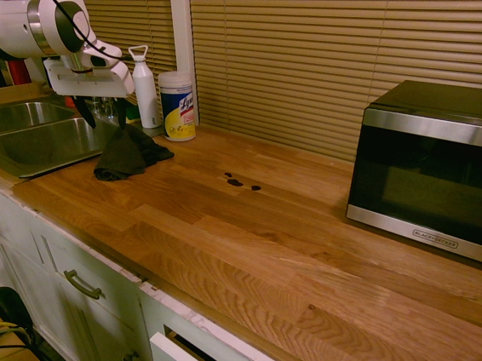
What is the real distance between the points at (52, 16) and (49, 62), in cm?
22.1
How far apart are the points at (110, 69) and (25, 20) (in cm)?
17.9
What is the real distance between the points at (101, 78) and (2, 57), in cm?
19.2
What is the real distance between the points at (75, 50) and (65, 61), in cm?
10.9
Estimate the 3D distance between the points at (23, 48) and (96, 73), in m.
0.165
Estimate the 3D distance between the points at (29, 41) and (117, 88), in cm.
20.1
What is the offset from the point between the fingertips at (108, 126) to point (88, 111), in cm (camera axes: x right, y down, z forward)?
-4.1, -3.4, -2.4
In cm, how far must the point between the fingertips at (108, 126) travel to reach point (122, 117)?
6.4
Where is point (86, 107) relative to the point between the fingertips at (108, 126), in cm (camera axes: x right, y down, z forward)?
-4.3, -4.0, -3.5
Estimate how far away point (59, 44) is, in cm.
62.9
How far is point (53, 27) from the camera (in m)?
0.608
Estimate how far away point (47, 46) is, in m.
0.629
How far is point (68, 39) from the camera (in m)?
0.628
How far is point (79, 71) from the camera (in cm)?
76.7
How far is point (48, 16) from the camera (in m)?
0.603
